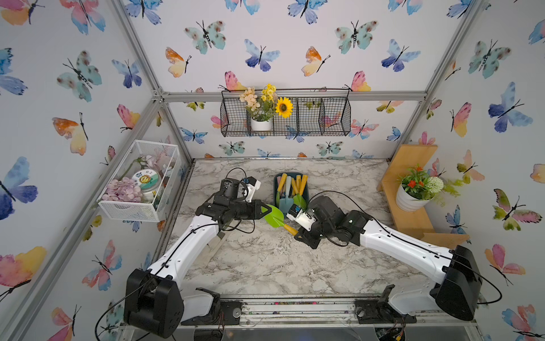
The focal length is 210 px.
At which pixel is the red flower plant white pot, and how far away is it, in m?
(415, 190), 0.832 m
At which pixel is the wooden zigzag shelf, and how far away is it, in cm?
(397, 158), 92.1 cm
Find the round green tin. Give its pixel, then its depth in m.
(148, 180), 0.667 m
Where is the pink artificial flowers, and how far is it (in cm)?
(125, 189), 60.8 cm
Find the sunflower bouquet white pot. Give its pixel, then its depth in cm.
(262, 105), 87.9 cm
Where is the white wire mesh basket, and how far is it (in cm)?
(142, 185), 65.3 cm
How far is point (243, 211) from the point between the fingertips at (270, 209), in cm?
13.4
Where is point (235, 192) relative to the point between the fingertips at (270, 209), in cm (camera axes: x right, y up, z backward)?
-10.2, 7.2, 13.9
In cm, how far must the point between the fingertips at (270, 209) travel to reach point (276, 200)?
19.1
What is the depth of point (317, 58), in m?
0.859
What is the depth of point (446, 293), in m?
0.421
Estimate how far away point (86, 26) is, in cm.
63.0
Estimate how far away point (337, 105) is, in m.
0.965
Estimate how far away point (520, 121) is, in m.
0.591
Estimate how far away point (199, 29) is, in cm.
78.0
